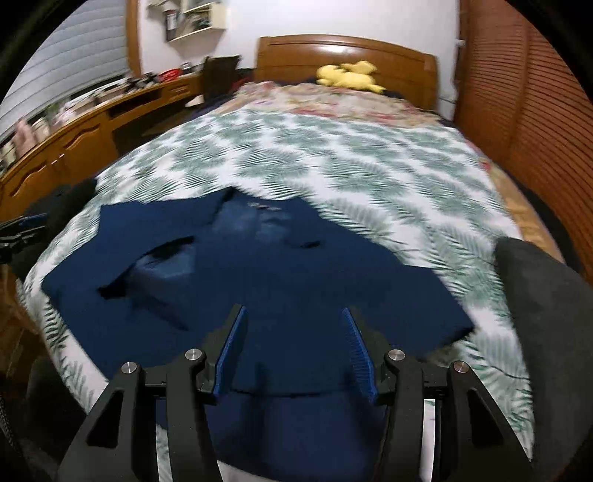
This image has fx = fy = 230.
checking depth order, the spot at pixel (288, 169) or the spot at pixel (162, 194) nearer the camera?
The spot at pixel (162, 194) is closer to the camera.
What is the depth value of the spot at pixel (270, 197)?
It's roughly 47.8 centimeters from the lens.
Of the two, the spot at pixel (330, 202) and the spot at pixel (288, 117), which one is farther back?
It's the spot at pixel (288, 117).
